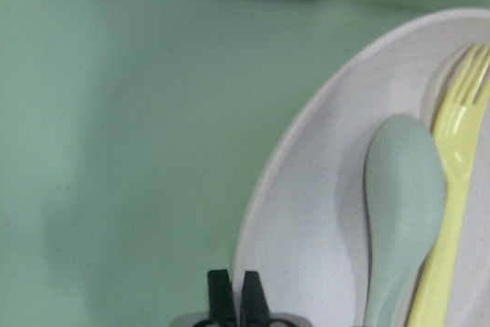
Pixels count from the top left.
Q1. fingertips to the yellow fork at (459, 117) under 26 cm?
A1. yes

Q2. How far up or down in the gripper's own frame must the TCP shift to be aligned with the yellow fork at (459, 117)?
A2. up 6.5 cm

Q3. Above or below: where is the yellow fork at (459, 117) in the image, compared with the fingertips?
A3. above

